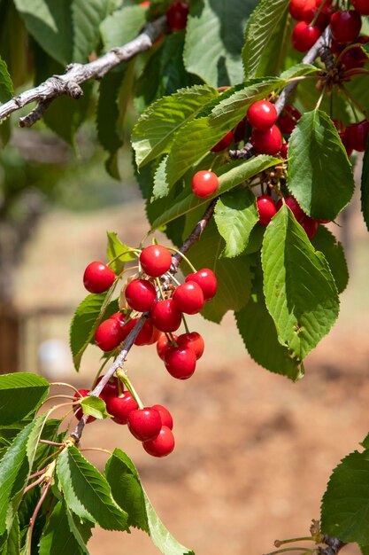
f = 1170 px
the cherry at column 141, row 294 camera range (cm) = 75
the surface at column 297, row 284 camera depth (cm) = 77
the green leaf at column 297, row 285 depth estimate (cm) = 77
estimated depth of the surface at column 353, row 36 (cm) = 85
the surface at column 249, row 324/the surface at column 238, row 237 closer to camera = surface at column 238, row 237
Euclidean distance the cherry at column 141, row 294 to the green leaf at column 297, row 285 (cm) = 10
